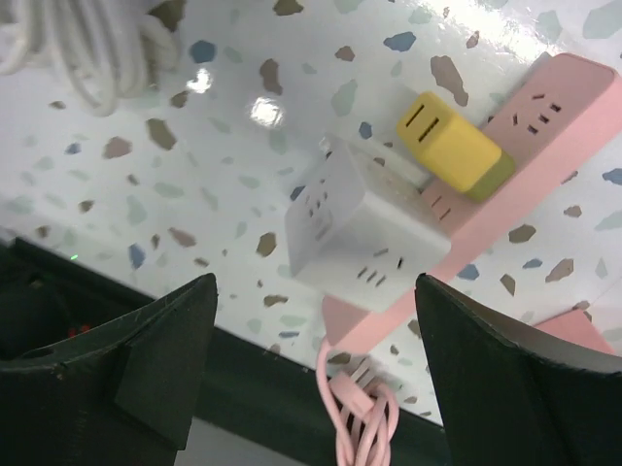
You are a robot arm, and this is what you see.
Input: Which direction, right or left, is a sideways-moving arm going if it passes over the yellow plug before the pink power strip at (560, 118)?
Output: right
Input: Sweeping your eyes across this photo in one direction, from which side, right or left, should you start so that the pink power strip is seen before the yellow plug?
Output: right
